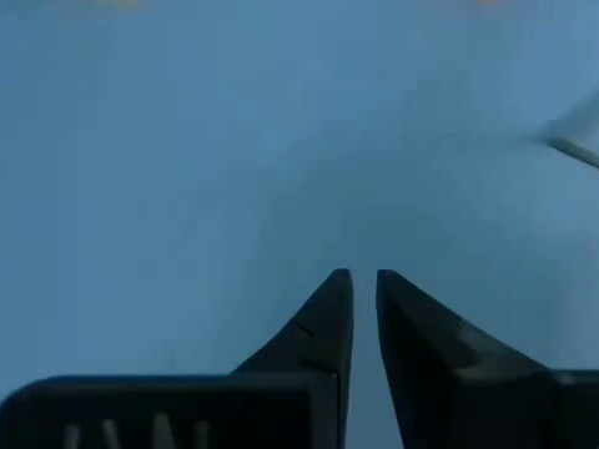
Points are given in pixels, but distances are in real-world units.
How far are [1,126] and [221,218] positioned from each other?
0.443ft

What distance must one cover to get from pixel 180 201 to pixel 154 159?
0.032m

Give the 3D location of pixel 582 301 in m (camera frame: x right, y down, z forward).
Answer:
(0.205, 0.056, 0.277)

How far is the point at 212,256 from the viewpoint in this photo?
244mm

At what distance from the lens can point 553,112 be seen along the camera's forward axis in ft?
1.073

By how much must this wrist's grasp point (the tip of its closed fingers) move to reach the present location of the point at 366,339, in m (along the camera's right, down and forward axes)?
(0.020, 0.051, 0.136)

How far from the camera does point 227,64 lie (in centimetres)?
28.7

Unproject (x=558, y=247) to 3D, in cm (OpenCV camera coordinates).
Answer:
(19.3, 1.7, 28.7)

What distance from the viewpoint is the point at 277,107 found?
0.929 feet

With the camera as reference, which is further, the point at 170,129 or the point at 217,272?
the point at 170,129

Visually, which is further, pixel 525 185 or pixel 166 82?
pixel 525 185

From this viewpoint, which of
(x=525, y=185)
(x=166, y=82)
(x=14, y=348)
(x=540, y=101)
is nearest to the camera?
(x=14, y=348)

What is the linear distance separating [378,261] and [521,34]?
0.856 ft

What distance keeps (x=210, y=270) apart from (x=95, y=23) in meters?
0.184

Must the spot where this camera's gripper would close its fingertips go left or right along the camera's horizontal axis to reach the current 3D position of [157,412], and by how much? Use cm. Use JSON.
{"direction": "left", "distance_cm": 3.2}

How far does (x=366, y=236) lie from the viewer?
26.4 centimetres

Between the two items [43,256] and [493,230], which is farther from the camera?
[493,230]

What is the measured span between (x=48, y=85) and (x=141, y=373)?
0.182 meters

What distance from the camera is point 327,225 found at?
0.262 metres

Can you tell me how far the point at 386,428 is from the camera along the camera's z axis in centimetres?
23.0

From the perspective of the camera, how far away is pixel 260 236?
253mm

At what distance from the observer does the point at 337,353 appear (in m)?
0.064

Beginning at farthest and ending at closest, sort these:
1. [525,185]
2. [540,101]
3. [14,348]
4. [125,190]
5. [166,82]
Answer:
[540,101]
[525,185]
[166,82]
[125,190]
[14,348]

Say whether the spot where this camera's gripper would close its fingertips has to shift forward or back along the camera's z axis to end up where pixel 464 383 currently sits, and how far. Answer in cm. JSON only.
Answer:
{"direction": "back", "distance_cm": 5.3}

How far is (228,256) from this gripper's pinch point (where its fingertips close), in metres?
0.151

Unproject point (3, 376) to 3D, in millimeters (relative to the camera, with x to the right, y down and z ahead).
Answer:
(-144, 74, 211)

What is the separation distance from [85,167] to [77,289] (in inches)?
2.83
